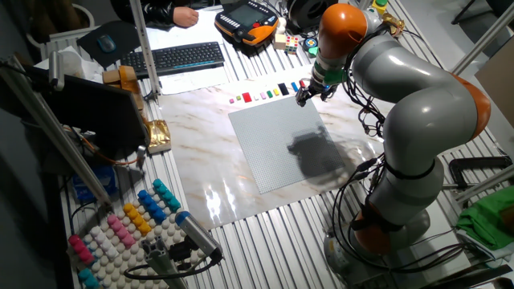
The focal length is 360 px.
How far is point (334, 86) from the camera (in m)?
1.274
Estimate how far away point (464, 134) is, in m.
0.711
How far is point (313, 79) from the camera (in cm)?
120.3
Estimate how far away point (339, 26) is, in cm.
94.8
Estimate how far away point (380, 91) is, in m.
0.847
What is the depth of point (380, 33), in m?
0.972
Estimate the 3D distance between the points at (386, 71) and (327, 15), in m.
0.256
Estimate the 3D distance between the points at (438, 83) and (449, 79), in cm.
2.5
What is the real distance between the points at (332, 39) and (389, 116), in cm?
33.2
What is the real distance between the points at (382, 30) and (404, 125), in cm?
37.5
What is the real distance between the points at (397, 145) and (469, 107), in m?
0.149
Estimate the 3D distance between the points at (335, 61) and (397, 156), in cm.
41.1
